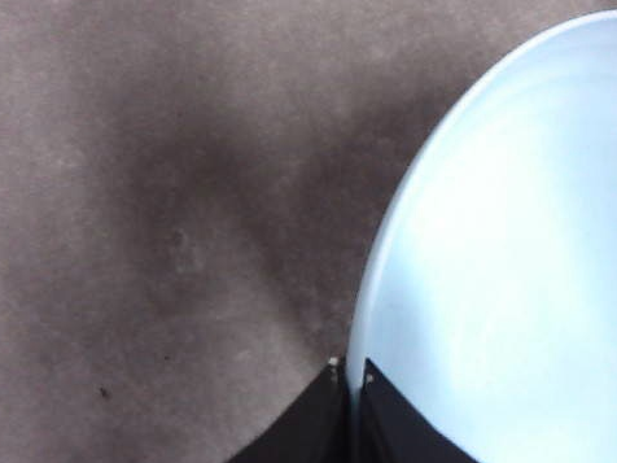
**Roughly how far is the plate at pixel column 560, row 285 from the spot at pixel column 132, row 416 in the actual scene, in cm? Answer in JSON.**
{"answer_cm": 18.3}

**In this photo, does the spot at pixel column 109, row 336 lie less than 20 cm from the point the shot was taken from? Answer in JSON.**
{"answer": false}

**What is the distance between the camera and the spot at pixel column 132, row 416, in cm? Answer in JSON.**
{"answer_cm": 25.5}

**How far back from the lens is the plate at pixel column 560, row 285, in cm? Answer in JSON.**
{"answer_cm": 17.4}

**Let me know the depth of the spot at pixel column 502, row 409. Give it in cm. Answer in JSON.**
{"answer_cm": 16.4}

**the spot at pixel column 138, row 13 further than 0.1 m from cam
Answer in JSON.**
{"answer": true}

